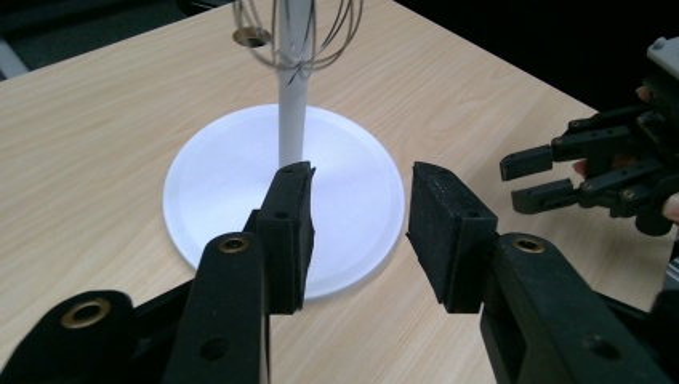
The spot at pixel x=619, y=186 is 10.2 cm above the table.
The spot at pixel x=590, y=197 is 9.1 cm above the table.
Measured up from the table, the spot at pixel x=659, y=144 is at 12.3 cm.
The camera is 26.2 cm above the table.
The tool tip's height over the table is 16.7 cm.
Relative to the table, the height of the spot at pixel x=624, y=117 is 11.3 cm.
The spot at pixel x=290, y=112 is 9.8 cm above the table.
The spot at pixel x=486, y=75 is 0.0 cm above the table.
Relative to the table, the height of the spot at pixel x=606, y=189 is 9.9 cm.
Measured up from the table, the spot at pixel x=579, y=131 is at 9.1 cm.
